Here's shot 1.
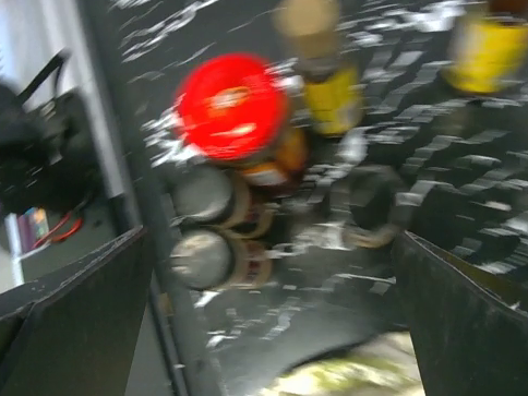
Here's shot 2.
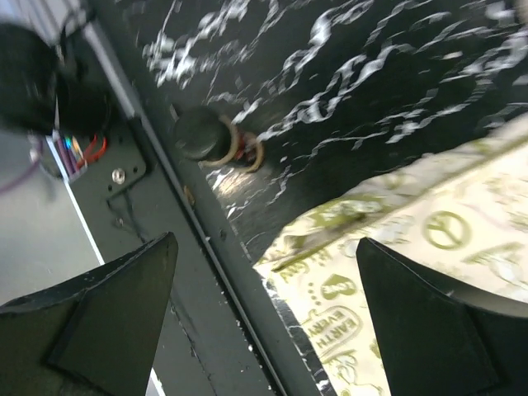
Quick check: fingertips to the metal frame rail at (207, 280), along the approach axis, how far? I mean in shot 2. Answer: Approximately 77 millimeters
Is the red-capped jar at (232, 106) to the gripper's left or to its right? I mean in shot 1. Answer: Left
